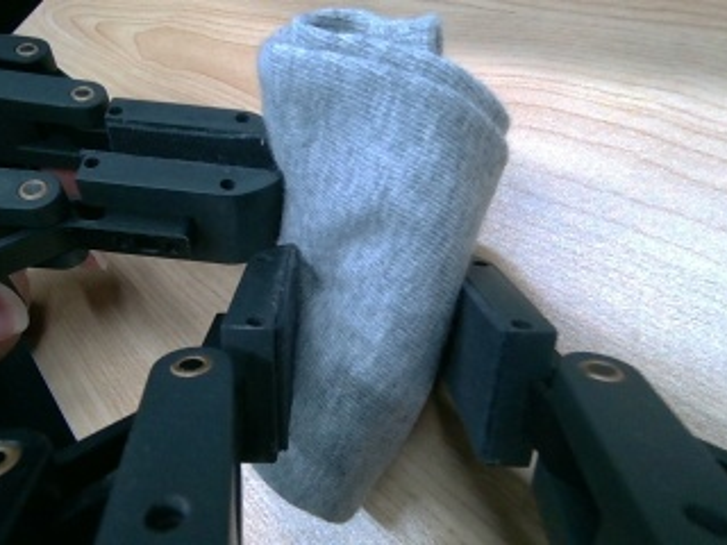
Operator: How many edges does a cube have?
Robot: Twelve
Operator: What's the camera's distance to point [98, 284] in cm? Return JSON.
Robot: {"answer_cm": 17.3}
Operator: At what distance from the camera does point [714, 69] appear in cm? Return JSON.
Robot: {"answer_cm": 11.8}
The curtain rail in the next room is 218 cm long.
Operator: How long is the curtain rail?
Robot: 218 cm
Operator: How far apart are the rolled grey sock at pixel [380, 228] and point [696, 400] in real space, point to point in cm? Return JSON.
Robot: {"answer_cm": 6.3}
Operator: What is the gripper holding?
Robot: A rolled-up grey piece of fabric
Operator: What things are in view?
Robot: A rolled grey cloth item, black gripper jaws, another black gripper at the left, part of a hand and a wood-grain surface.
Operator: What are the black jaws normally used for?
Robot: They are used for gripping and holding objects.
